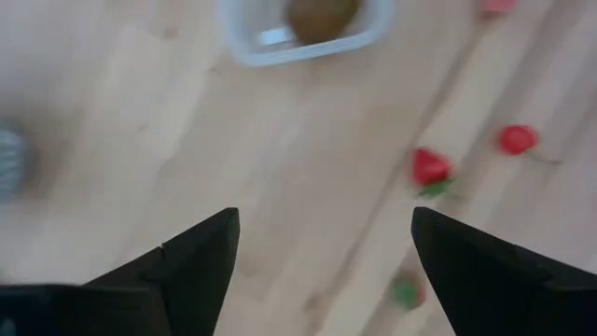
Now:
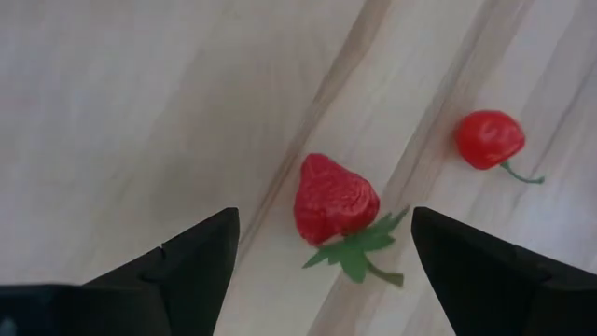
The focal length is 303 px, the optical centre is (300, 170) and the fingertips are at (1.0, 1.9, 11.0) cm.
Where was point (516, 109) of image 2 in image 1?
[539, 122]
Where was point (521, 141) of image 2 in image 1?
[533, 141]
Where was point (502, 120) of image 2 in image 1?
[521, 131]
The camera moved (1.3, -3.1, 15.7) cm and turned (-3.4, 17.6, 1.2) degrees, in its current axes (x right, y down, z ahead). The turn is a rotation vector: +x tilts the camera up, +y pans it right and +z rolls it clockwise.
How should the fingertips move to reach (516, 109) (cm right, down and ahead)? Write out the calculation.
Same point in image 1: (539, 122)
Lens distortion: small
Corrected for the turn = (539, 122) rotated by (3.4, -17.6, -1.2) degrees = (415, 109)
Parallax in x = 415 - 516 = -101 px
Pixels from centre = 415 - 300 = 115 px
Depth = (focal length * move right - pixels from centre * move ahead) / parallax = (303 * 1.3 - 115 * 15.7) / (-101) = (393.9 - 1805.5) / (-101) = -1411.6 / (-101) = 14.0 cm
Right of the camera ≈ 10.1 cm
Down from the camera ≈ -2.9 cm
Offset = (right, down, depth) - fingertips = (10.1, -2.9, 14.0) - (1.0, 1.9, 11.0) = (9.1, -4.8, 3.0) cm
Between the fingers? no
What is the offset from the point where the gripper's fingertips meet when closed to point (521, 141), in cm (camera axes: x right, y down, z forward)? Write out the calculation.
Same point in image 1: (533, 141)
Lens distortion: small
Corrected for the turn = (533, 141) rotated by (3.4, -17.6, -1.2) degrees = (410, 125)
Parallax in x = 410 - 521 = -111 px
Pixels from centre = 410 - 300 = 110 px
Depth = (focal length * move right - pixels from centre * move ahead) / parallax = (303 * 1.3 - 110 * 15.7) / (-111) = (393.9 - 1727) / (-111) = -1333.1 / (-111) = 12.0 cm
Right of the camera = (x - centre x) * depth / focal length = (521 - 300) * 12.0 / 303 = 8.8 cm
Down from the camera = (y - centre y) * depth / focal length = (141 - 170) * 12.0 / 303 = -1.1 cm
Offset = (right, down, depth) - fingertips = (8.8, -1.1, 12.0) - (1.0, 1.9, 11.0) = (7.8, -3.0, 1.0) cm
Between the fingers? no
